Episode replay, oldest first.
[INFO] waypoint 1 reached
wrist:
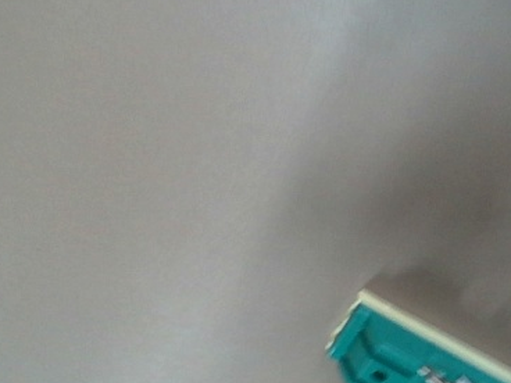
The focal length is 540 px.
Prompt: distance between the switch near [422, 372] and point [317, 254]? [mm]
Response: Around 96 millimetres.

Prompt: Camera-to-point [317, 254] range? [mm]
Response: Around 343 millimetres.

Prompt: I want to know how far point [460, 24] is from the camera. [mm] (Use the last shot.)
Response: Around 285 millimetres.

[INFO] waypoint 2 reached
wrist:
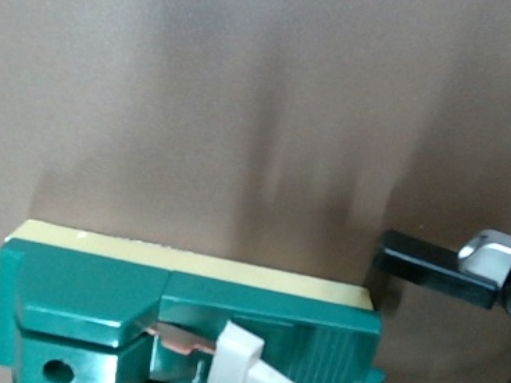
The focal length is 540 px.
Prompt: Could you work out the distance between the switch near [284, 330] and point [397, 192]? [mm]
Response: Around 58 millimetres.

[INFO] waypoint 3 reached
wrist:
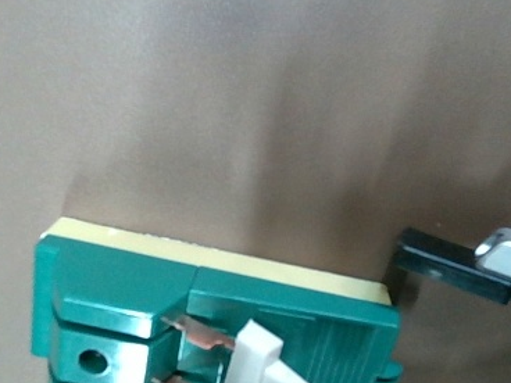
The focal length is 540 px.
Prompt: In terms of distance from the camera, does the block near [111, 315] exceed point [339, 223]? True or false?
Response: False.

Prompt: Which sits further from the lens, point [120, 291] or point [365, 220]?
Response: Point [365, 220].

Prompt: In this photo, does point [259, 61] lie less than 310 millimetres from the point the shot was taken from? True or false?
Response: True.

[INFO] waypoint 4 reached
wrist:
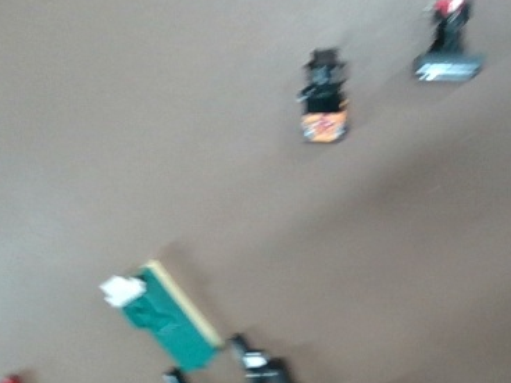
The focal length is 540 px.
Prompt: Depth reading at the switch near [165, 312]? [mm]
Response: Around 540 millimetres.

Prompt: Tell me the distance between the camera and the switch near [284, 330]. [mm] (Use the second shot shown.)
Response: Around 157 millimetres.

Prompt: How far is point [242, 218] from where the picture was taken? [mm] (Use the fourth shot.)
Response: Around 534 millimetres.

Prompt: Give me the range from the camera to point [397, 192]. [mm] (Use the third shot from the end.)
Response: Around 172 millimetres.

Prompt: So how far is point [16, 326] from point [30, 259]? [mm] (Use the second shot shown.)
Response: Around 21 millimetres.

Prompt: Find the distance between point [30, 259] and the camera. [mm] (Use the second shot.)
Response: Around 159 millimetres.

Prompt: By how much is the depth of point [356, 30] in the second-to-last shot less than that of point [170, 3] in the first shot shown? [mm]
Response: 159 millimetres.

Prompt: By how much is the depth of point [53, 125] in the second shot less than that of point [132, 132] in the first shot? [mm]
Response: 182 millimetres.

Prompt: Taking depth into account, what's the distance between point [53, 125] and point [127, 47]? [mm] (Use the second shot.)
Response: Around 34 millimetres.

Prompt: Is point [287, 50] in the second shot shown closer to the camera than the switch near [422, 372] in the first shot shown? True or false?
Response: True.

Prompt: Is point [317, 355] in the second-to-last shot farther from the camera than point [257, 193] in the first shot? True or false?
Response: False.

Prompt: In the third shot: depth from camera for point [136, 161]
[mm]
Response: Around 182 millimetres.

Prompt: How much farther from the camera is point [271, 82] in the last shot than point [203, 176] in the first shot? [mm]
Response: 145 millimetres.

